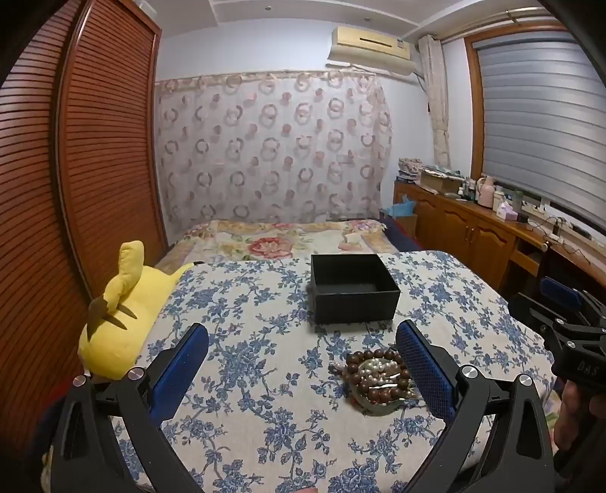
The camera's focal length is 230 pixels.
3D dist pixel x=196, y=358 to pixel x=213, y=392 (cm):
18.6
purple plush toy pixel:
no purple plush toy in view
